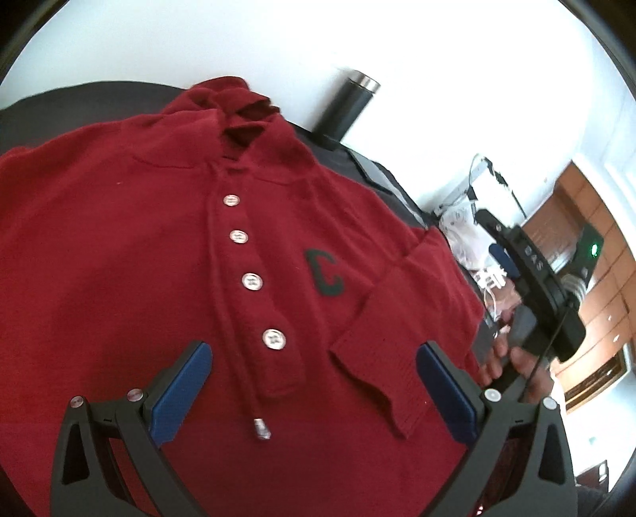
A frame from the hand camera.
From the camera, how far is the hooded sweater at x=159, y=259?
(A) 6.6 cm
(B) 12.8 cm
(B)
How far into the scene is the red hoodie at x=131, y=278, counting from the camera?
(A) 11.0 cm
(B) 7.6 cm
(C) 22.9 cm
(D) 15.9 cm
(A)
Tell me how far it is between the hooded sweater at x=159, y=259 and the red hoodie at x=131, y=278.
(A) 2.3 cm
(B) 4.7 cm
(A)
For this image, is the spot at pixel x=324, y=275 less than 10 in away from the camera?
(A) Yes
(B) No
(A)
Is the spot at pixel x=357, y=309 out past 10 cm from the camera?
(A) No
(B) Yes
(B)
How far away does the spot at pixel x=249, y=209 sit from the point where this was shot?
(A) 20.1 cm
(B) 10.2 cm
(A)
